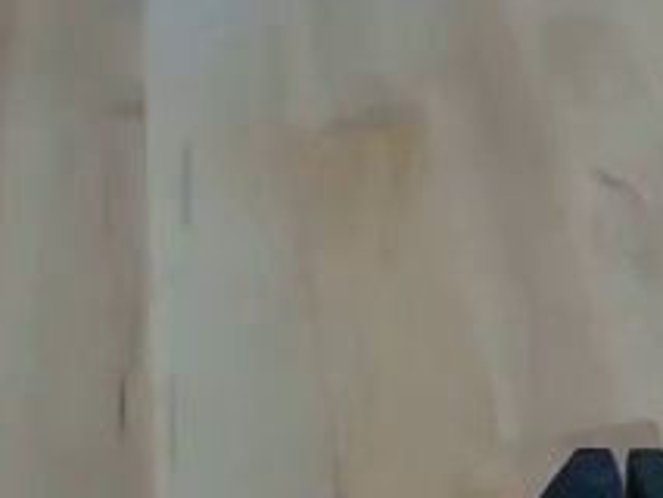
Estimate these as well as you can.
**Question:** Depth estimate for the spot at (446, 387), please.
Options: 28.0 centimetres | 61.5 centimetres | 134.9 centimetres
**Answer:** 28.0 centimetres

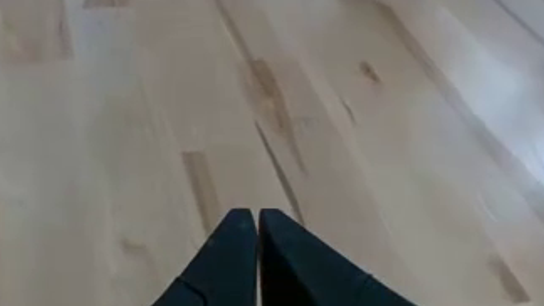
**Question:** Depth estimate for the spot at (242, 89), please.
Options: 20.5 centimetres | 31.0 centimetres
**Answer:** 31.0 centimetres

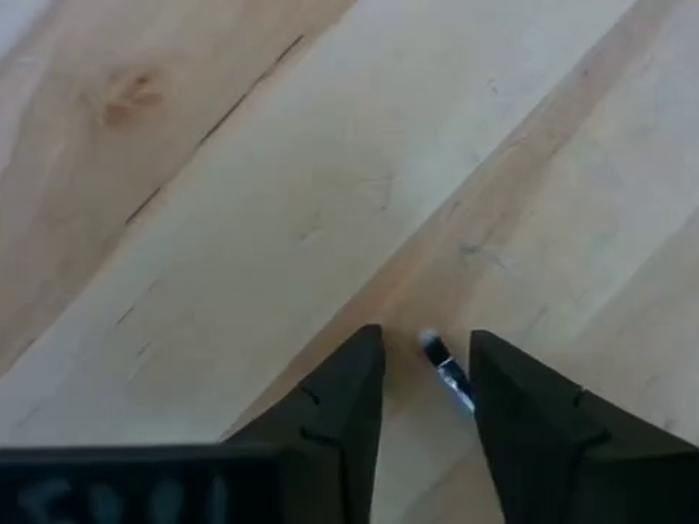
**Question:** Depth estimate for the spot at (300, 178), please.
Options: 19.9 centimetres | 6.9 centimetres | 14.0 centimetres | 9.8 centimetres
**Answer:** 9.8 centimetres

